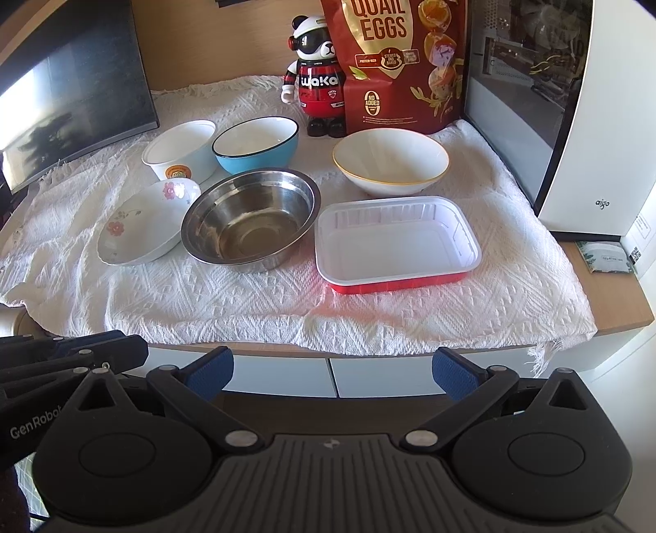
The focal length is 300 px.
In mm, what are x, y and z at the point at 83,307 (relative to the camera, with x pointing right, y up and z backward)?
(-348, -44, -325)

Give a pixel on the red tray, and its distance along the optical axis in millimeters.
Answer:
[398,242], 356 millimeters

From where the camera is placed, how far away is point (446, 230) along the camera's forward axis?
36.1 cm

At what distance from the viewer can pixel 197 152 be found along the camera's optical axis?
1.409ft

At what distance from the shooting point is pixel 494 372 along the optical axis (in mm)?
84

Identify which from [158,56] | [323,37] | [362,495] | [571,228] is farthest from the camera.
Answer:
[158,56]

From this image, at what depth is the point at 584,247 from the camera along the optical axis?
324 millimetres

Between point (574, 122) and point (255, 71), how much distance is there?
0.613 metres

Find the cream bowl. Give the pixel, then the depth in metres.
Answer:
[390, 166], 0.436 metres

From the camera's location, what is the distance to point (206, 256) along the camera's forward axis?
308mm

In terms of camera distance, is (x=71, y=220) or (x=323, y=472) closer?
(x=323, y=472)

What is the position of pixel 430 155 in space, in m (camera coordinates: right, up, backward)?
(0.138, 0.169, -0.392)

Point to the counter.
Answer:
(611, 303)

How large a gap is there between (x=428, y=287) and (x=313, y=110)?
381 mm

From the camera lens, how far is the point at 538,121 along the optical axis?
0.942 feet

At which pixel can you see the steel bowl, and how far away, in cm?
(250, 219), 40.4 cm

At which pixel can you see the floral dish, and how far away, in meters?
[148, 223], 0.430 meters

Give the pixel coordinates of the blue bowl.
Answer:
(256, 143)

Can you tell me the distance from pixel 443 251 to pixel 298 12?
54.6 centimetres

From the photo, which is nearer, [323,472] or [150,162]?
[323,472]

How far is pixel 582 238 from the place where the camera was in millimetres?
323

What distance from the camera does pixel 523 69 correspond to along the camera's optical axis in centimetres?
30.2

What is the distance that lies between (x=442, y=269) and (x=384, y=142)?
0.745 feet
